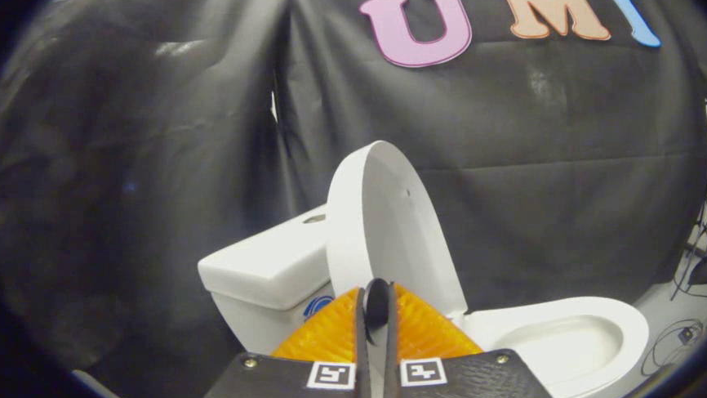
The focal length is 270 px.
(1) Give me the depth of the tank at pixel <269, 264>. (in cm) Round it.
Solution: 20
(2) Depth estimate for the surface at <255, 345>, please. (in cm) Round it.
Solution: 25
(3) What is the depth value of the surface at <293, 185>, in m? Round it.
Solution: 0.70
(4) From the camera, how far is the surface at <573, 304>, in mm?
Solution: 347
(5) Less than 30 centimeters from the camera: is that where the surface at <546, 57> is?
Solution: Nope.
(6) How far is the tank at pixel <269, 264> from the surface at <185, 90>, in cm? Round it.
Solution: 52
